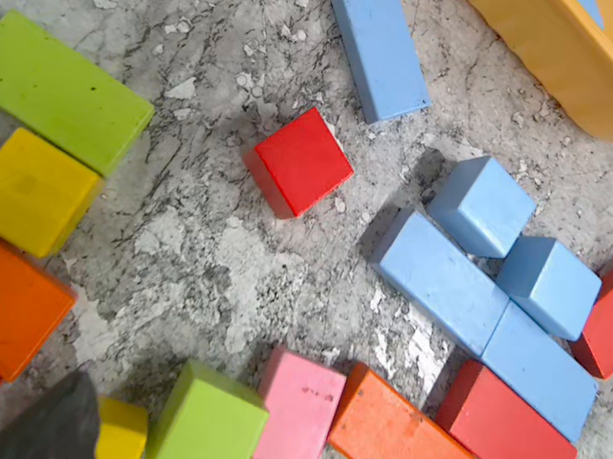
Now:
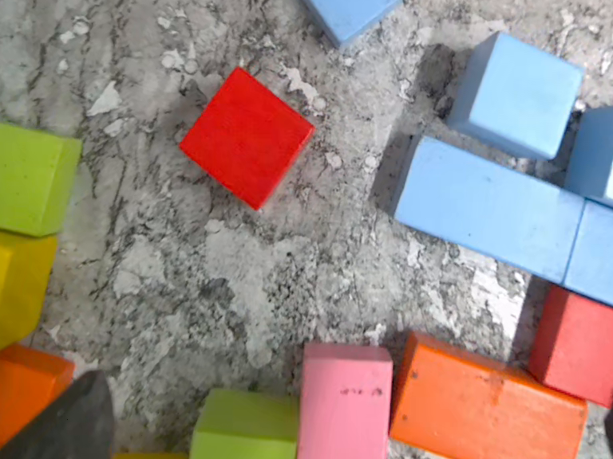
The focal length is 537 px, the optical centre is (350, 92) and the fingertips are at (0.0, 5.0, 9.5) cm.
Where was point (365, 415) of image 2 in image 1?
[315, 415]
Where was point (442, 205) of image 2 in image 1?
[413, 267]
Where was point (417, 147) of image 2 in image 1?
[408, 218]
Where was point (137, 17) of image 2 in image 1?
[229, 38]
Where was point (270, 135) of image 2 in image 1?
[322, 165]
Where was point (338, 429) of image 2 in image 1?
[290, 421]
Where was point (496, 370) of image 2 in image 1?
[416, 411]
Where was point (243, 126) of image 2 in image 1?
[305, 151]
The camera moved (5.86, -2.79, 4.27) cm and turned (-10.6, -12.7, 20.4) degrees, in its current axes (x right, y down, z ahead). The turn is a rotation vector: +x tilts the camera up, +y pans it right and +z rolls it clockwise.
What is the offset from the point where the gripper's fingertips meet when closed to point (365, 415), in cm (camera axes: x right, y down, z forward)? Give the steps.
Match in image 1: (315, 415)
Lens distortion: small
Without the rotation = (315, 415) rotated by (10.6, 12.7, -20.4) degrees = (523, 273)
Parallax in x = 523 - 365 = 158 px
Pixels from centre = 523 - 350 = 173 px
Depth = (focal length * move right - pixels from centre * move ahead) / parallax = (537 * 5.86 - 173 * 4.27) / 158 = (3146.82 - 738.71) / 158 = 2408.11 / 158 = 15.2 cm
Right of the camera ≈ 0.4 cm
Down from the camera ≈ 8.5 cm
From the fingertips = (right, down, depth) - fingertips = (0.4, 8.5, 15.2) - (0.0, 5.0, 9.5) = (0.4, 3.5, 5.7) cm
Between the fingers? no
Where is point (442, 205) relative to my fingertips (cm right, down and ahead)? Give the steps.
Match in image 1: (413, 267)
Lens distortion: small
Without the rotation = (413, 267) rotated by (10.6, 12.7, -20.4) degrees = (574, 117)
Parallax in x = 574 - 442 = 132 px
Pixels from centre = 574 - 350 = 224 px
Depth = (focal length * move right - pixels from centre * move ahead) / parallax = (537 * 5.86 - 224 * 4.27) / 132 = (3146.82 - 956.48) / 132 = 2190.34 / 132 = 16.6 cm
Right of the camera ≈ 2.8 cm
Down from the camera ≈ 3.3 cm
From the fingertips = (right, down, depth) - fingertips = (2.8, 3.3, 16.6) - (0.0, 5.0, 9.5) = (2.8, -1.7, 7.1) cm
Between the fingers? no
